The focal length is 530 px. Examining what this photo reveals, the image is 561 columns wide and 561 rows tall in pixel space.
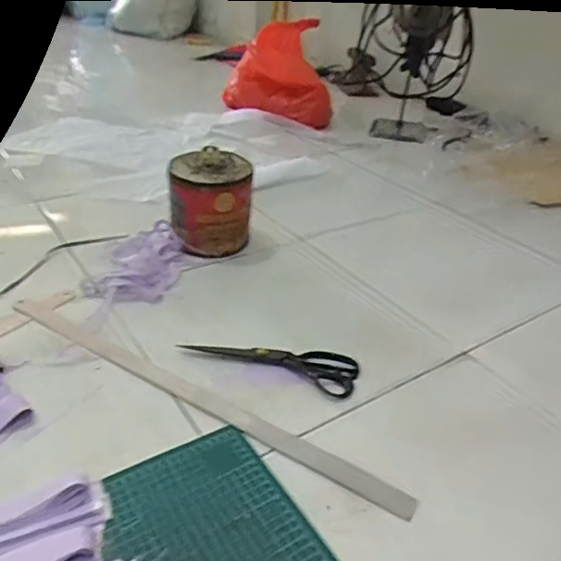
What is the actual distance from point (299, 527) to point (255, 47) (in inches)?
51.91

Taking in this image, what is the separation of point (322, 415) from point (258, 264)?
380 mm

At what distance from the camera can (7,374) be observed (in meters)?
0.648

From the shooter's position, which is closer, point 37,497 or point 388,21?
point 37,497

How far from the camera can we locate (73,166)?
126.8 centimetres

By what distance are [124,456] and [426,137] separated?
4.724 ft

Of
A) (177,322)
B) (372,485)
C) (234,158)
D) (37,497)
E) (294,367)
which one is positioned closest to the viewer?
(37,497)

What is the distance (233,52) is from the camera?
2.192m

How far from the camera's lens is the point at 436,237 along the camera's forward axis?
120.7 centimetres

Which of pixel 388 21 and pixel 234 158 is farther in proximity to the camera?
pixel 388 21

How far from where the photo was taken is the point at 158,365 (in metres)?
0.703

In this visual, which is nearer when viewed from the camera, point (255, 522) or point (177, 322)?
point (255, 522)

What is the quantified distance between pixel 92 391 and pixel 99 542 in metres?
0.209

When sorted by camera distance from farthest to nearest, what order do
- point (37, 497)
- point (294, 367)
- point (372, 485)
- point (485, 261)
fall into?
1. point (485, 261)
2. point (294, 367)
3. point (372, 485)
4. point (37, 497)

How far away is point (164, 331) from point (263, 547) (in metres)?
0.339

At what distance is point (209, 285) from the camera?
2.937 ft

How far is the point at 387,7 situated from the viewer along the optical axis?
125.3cm

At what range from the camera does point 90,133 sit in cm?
146.4

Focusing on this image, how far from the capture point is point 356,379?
2.375 ft

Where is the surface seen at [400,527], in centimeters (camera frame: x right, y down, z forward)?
(12.1, 25.0, 53.7)

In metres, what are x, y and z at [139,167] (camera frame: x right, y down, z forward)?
(-0.343, -0.275, 1.290)

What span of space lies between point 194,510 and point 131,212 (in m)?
0.744

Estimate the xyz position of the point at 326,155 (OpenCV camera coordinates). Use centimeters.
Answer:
(13.5, -36.9, 156.3)
